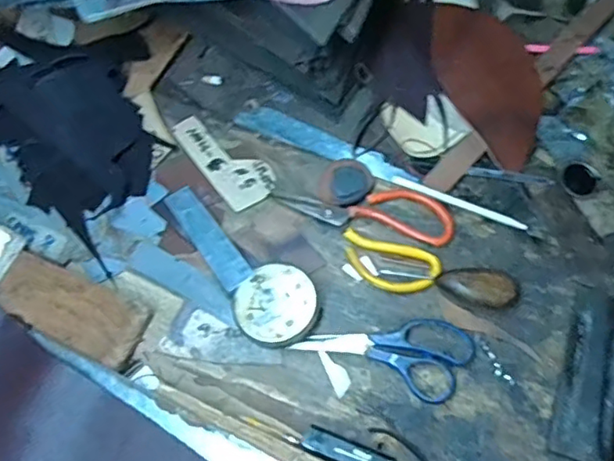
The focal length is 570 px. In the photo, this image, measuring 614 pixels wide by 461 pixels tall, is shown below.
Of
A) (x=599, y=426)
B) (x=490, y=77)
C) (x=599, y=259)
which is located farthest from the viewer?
(x=490, y=77)

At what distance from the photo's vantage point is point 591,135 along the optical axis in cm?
60.2

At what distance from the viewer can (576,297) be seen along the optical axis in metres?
0.517

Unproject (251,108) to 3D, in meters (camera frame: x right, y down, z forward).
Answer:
(-0.060, -0.136, 0.652)

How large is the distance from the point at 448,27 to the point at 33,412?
0.563m

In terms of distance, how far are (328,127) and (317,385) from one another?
278 millimetres

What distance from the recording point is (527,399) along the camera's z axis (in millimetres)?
490

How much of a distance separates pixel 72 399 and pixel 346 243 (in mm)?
278

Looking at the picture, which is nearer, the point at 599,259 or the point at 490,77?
the point at 599,259

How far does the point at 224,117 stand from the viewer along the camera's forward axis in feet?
2.137

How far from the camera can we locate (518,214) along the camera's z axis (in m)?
0.577

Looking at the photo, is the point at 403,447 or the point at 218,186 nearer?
the point at 403,447

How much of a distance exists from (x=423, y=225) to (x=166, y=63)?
34.7cm

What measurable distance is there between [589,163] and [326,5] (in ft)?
1.034

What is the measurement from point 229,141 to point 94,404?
0.284 metres

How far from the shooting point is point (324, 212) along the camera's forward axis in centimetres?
56.9

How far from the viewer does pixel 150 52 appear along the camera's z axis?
2.191 ft

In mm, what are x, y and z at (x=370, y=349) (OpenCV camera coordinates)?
(58, 108, 518)

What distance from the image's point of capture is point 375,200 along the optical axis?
1.879ft

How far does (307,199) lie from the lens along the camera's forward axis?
578mm

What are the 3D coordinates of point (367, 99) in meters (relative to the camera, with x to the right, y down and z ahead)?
(0.067, -0.144, 0.630)

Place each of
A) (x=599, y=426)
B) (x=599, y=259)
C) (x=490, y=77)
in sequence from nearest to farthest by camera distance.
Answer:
1. (x=599, y=426)
2. (x=599, y=259)
3. (x=490, y=77)

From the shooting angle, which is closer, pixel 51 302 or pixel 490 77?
pixel 51 302
